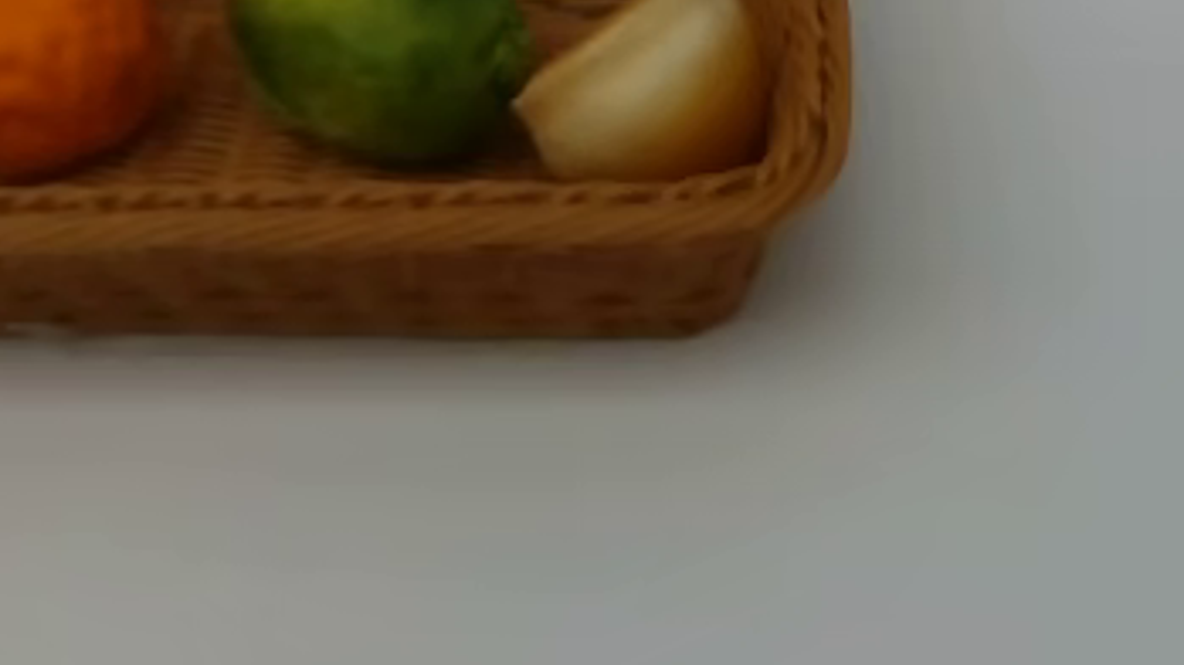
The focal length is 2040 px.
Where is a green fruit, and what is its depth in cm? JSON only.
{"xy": [381, 35], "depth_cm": 53.5}
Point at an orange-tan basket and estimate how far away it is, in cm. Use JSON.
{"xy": [222, 225], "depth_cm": 48.3}
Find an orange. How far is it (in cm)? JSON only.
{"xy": [18, 45], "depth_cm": 53.4}
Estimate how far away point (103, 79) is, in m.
0.55
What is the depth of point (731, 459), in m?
0.52
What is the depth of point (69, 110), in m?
0.55
